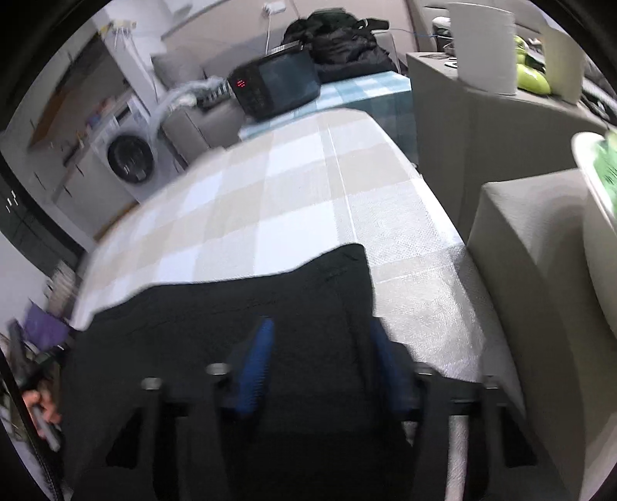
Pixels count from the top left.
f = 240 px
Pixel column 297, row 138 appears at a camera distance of 33.5 centimeters.
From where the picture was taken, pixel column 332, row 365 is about 13.4 centimeters away.
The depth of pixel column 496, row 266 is 11.3 centimeters.
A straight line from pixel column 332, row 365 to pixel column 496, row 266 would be 11.7 centimeters long.
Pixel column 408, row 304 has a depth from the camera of 14.6 centimeters.
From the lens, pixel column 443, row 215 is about 17.4 centimeters away.
